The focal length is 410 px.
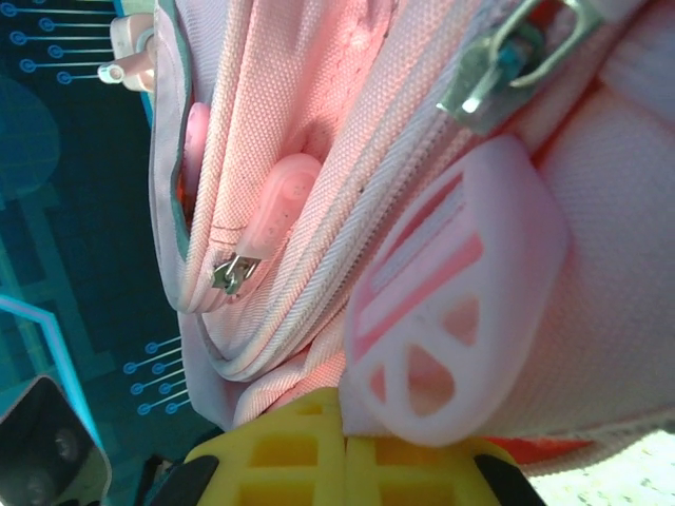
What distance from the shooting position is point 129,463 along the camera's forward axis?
65.2 centimetres

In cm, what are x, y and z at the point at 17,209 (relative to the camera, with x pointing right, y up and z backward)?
(-45.0, 6.7, -57.2)

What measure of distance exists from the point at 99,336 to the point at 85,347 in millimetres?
23

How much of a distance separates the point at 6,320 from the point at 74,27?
17.17 inches

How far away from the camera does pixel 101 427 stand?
2.068ft

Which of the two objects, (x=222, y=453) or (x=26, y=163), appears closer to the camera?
(x=222, y=453)

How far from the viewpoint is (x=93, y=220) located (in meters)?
0.623

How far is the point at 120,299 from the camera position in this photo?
644 mm

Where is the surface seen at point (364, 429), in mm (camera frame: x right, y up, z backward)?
(4, -27, -65)

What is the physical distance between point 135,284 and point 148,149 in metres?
0.219

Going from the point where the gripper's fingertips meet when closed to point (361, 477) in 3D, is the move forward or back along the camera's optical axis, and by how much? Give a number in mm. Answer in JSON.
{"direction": "back", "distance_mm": 36}

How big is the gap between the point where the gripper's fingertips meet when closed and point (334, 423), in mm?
22

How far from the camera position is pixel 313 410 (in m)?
0.080

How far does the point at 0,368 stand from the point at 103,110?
39.9cm

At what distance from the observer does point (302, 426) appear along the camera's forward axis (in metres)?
0.072

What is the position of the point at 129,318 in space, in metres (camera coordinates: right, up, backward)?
(-0.333, -0.098, -0.651)

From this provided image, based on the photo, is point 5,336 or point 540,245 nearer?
point 540,245

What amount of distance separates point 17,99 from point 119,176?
0.520 ft

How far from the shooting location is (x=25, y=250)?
577 mm

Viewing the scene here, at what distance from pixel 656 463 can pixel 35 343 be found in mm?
703

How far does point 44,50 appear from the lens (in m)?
0.586

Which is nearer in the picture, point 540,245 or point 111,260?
point 540,245

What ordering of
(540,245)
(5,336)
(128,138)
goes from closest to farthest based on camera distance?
(540,245) < (5,336) < (128,138)

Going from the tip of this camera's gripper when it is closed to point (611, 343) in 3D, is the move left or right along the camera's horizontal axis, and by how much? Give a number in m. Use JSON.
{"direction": "right", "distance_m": 0.032}

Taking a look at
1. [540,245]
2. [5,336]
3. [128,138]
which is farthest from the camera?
[128,138]

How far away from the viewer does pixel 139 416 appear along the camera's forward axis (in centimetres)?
66.0

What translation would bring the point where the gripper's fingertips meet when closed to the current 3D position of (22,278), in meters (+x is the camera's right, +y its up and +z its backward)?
(-0.448, 0.004, -0.483)
